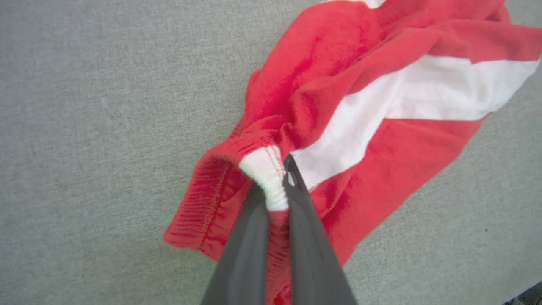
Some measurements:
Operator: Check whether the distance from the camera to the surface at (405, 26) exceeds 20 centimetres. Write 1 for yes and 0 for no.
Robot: 0
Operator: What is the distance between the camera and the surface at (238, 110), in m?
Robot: It's about 0.138 metres away.
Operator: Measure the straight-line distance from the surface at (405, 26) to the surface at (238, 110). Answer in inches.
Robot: Around 4.9 inches, point to point.
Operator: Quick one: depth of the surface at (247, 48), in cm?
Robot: Estimated at 14.5 centimetres.
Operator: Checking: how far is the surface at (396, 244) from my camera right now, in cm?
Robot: The depth is 14.2 centimetres.
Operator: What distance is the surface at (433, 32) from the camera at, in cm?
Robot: The surface at (433, 32) sits about 10.4 centimetres away.
